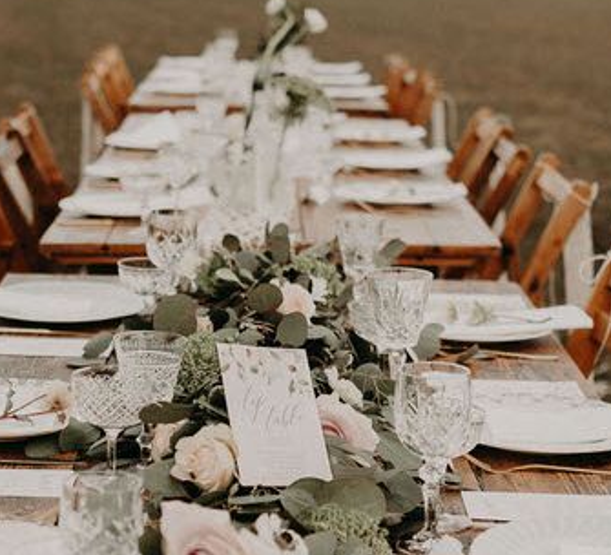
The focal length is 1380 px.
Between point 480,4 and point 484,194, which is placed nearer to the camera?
point 484,194

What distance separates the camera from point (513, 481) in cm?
193

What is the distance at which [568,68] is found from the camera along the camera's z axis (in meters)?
16.6

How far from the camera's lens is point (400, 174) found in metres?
4.54

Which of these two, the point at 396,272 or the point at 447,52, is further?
the point at 447,52

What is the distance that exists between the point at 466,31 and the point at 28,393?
68.5ft

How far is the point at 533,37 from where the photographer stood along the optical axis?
21489 millimetres

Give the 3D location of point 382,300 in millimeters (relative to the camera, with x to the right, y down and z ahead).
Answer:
(114, 34, 2067)

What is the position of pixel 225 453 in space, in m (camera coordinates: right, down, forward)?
(-0.09, 0.20, 1.56)

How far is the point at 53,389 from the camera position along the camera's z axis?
2.10 m

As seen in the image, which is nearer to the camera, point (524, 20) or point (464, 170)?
point (464, 170)

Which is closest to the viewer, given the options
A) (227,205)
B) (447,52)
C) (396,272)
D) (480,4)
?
(396,272)

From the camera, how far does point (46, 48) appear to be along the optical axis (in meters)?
19.0

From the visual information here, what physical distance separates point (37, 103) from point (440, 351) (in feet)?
36.0

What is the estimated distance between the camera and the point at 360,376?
2.00m

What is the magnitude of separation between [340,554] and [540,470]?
63 centimetres

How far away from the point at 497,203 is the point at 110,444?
9.20 ft

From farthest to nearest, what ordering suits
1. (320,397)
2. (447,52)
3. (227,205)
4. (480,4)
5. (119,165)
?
(480,4), (447,52), (119,165), (227,205), (320,397)

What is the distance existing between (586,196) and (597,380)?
1.62 meters

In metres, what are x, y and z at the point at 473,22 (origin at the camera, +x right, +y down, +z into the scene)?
(2.92, -4.43, 24.71)

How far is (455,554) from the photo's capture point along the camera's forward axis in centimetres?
156

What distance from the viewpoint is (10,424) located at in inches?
78.1

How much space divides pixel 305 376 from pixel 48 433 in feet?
1.53
